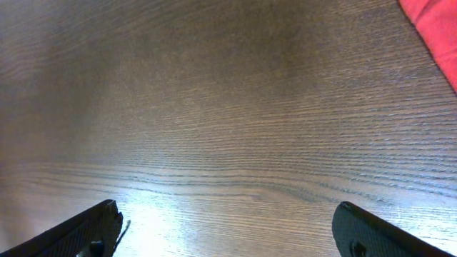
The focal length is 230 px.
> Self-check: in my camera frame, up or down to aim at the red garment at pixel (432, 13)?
up
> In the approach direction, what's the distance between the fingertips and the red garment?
78 millimetres
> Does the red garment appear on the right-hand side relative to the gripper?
yes
